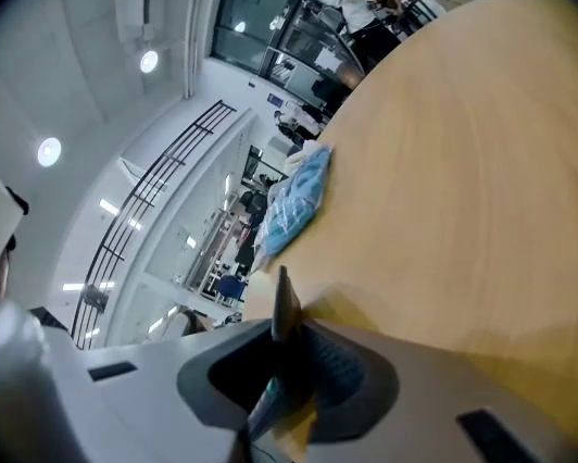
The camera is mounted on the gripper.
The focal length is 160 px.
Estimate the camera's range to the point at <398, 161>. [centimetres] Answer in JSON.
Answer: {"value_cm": 15.0}
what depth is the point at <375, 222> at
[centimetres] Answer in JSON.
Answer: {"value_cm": 14.6}
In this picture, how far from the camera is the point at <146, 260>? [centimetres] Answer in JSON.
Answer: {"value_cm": 225.9}
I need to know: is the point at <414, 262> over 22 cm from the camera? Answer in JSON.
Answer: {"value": false}
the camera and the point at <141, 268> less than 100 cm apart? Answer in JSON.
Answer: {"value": false}
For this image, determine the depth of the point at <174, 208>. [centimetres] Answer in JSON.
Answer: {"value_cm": 263.5}
